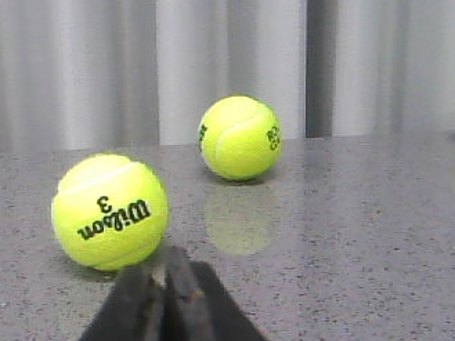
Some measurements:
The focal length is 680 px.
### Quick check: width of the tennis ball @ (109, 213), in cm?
6.7 cm

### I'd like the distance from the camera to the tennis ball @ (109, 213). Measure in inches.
14.6 in

